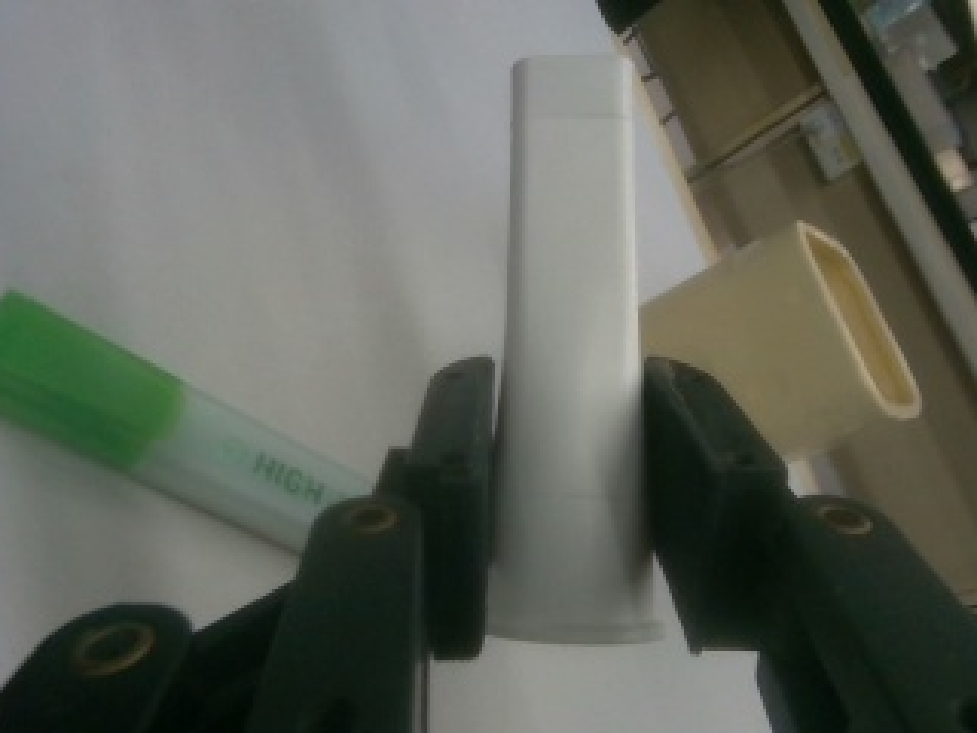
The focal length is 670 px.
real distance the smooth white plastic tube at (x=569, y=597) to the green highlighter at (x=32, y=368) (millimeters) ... 123
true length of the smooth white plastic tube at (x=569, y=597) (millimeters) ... 76
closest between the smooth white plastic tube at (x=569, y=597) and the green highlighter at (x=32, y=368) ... smooth white plastic tube
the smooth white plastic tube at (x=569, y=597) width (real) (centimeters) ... 1.6
